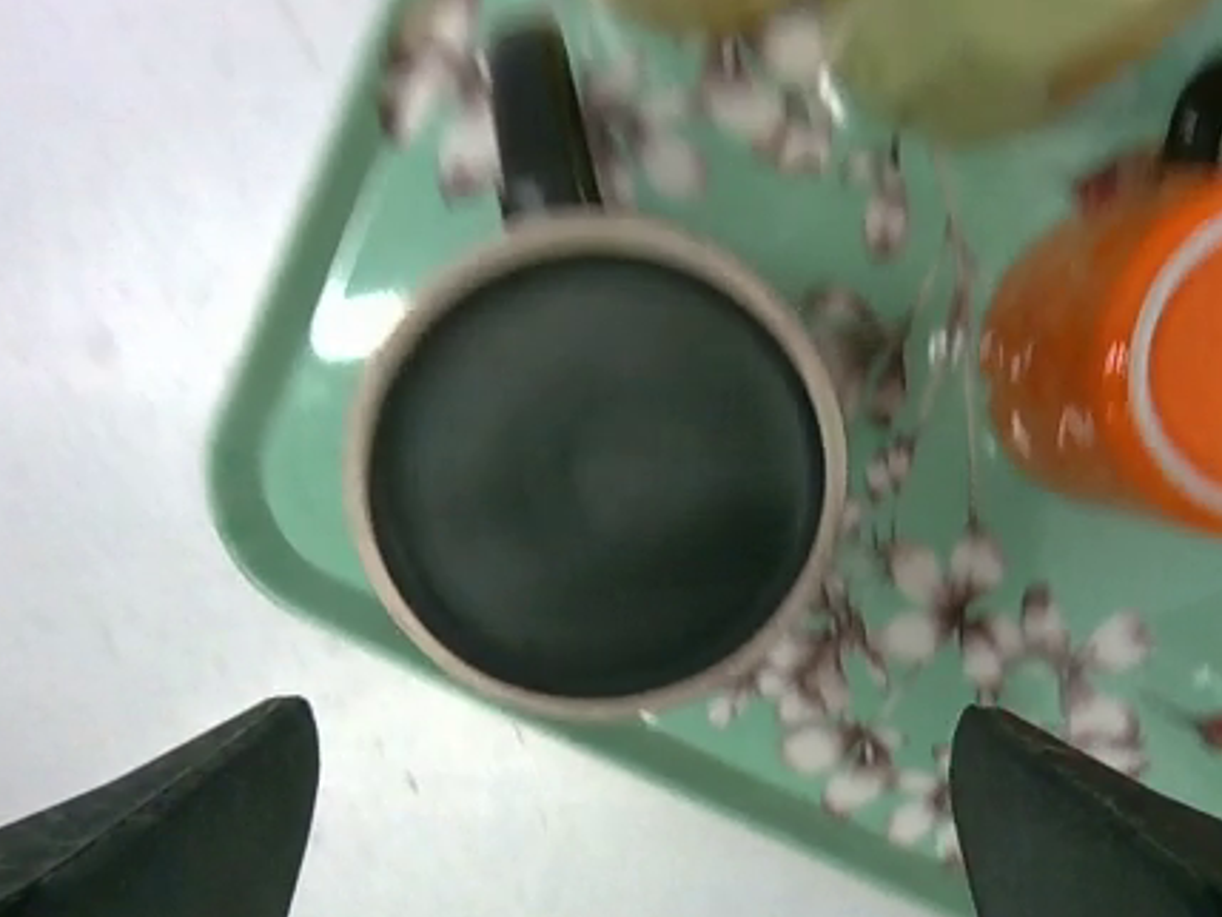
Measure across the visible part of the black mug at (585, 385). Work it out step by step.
Actual size ≈ 9.4 cm
Opposite edges: (365, 569), (735, 261)
Size in the image = sqrt((735 - 365)^2 + (569 - 261)^2) = 481 px
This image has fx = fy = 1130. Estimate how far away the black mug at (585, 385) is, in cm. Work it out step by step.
Distance from the camera = focal length * actual size / size in the image = 1130 * 9.4 / 481 = 22.1 cm
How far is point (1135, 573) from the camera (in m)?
0.34
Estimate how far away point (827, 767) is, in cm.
35.5
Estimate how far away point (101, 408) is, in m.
0.34
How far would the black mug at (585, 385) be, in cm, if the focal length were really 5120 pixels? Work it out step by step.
Distance from the camera = focal length * actual size / size in the image = 5120 * 9.4 / 481 = 100.1 cm
